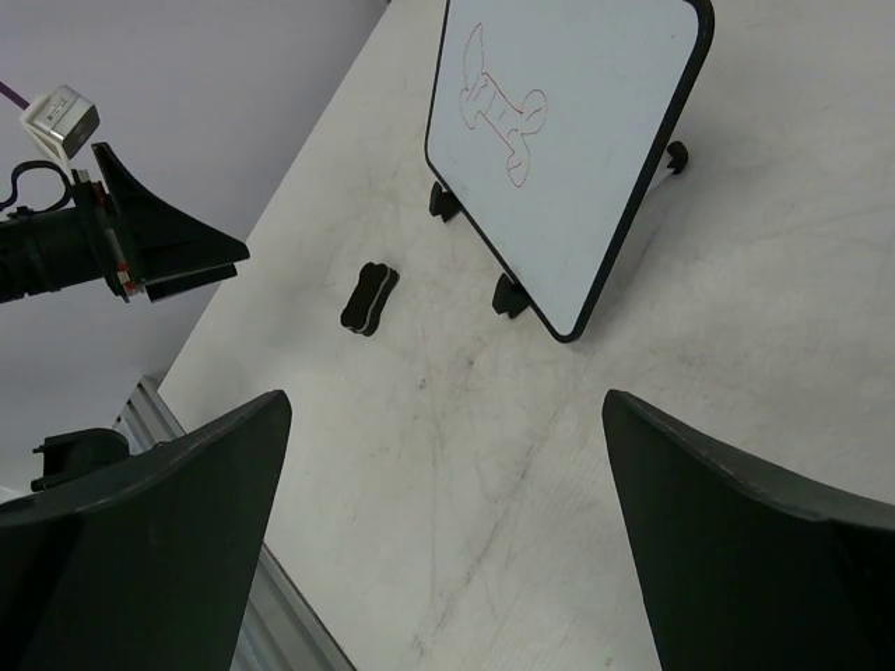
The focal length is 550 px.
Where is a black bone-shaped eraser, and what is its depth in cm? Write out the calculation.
Location: (378, 280)
Edge pixels: (354, 332), (384, 265)
Size in the image = √((384 − 354)² + (332 − 265)²) = 73 px
Physical size ≈ 7.1 cm
Depth = focal length × physical size / size in the image = 550 × 7.1 / 73 = 53.5 cm
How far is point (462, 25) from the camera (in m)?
0.45
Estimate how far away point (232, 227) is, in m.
0.83
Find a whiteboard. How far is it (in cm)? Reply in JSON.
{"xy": [561, 94], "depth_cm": 33.7}
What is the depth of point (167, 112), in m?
0.73
